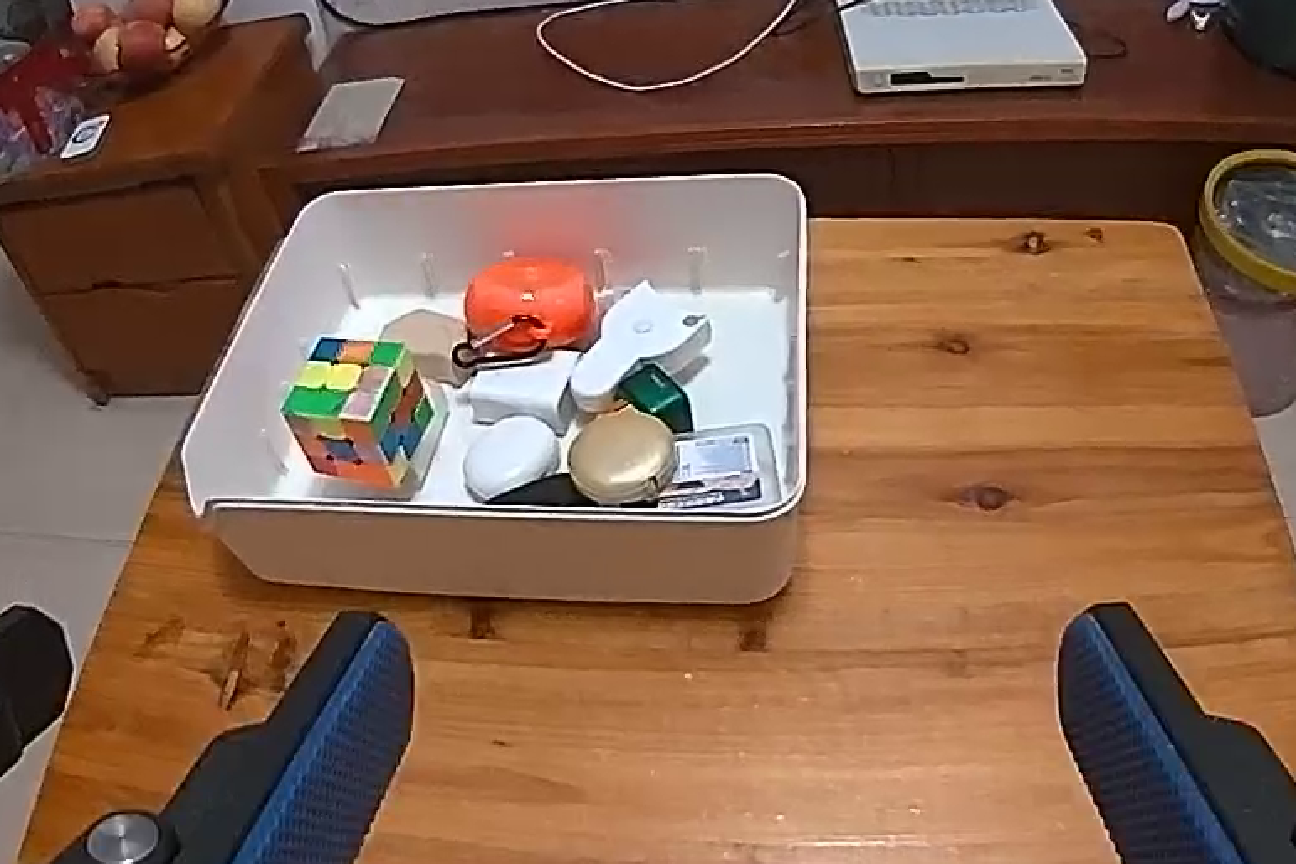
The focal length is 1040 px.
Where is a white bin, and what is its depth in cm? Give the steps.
Pixel: (355, 262)
Endpoints: (211, 385), (805, 389)
Size in pixels = sqrt((805 - 211)**2 + (389 - 385)**2) = 594 px
Actual size ~ 33.1 cm
Depth = focal length * actual size / size in pixels = 1040 * 33.1 / 594 = 58.0 cm
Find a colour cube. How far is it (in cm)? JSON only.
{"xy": [355, 406], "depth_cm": 48.5}
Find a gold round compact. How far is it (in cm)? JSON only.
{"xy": [625, 460], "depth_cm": 49.3}
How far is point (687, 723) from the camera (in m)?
0.45
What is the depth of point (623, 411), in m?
0.52
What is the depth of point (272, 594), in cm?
50.3
